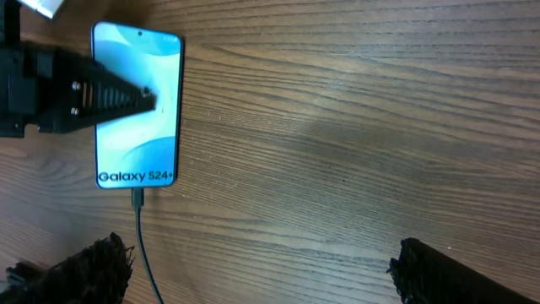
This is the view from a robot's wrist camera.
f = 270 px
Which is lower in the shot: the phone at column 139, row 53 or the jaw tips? the jaw tips
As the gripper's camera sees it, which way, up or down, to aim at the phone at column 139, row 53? up
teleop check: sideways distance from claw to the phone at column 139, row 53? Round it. left 0.12 m
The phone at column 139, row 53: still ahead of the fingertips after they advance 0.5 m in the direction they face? no
